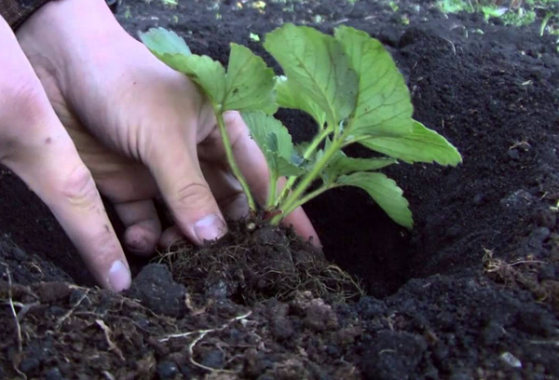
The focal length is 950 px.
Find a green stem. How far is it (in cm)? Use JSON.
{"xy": [234, 161], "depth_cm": 51.1}
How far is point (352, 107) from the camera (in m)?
0.45
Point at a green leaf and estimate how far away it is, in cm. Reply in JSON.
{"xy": [375, 87], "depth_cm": 43.3}
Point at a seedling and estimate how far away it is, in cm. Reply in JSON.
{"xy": [331, 100], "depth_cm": 45.1}
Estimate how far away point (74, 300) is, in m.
0.38
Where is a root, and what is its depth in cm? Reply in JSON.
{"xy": [200, 337], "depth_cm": 37.7}
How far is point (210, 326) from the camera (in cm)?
38.5
